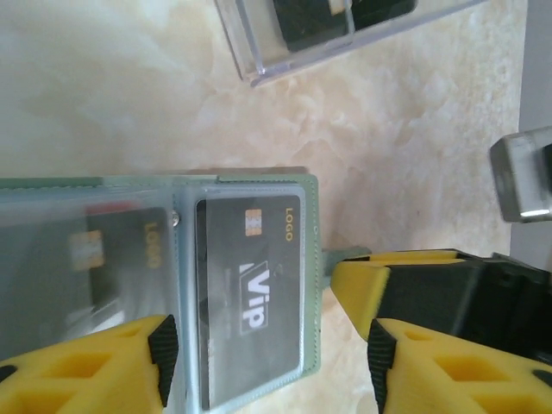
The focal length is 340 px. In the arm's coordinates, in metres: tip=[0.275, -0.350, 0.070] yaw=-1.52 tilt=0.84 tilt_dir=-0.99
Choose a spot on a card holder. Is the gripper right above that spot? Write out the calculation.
Card holder: at (182, 285)
Going straight down, the gripper lands at: (187, 294)
Offset right in the image ≈ -0.002 m
Offset up in the image ≈ 0.004 m
Image right, in the arm's axes = (cos(yaw), sin(yaw)) = (cos(-1.52), sin(-1.52)) = (0.051, -0.999)
Image up, in the arm's axes = (-sin(yaw), cos(yaw)) = (0.999, 0.051)
Move = offset right · image right + offset up · image up = -0.002 · (0.051, -0.999) + 0.004 · (0.999, 0.051) = (0.004, 0.002) m
Goal = tip + move = (0.275, -0.350) + (0.004, 0.002) = (0.279, -0.348) m
Length of the move = √(0.004² + 0.002²) = 0.004 m
Lined up (within 0.02 m)? 0.004 < 0.02, so yes
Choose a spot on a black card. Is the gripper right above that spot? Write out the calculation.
Black card: at (251, 302)
Going straight down, the gripper lands at: (187, 294)
Offset right in the image ≈ 0.032 m
Offset up in the image ≈ -0.010 m
Image right, in the arm's axes = (cos(yaw), sin(yaw)) = (cos(-1.52), sin(-1.52)) = (0.051, -0.999)
Image up, in the arm's axes = (-sin(yaw), cos(yaw)) = (0.999, 0.051)
Move = offset right · image right + offset up · image up = 0.032 · (0.051, -0.999) + (-0.010) · (0.999, 0.051) = (-0.008, -0.032) m
Goal = tip + move = (0.275, -0.350) + (-0.008, -0.032) = (0.267, -0.382) m
Length of the move = √((-0.008)² + (-0.032)²) = 0.033 m
Lined up (within 0.02 m)? 0.033 ≥ 0.02, so no
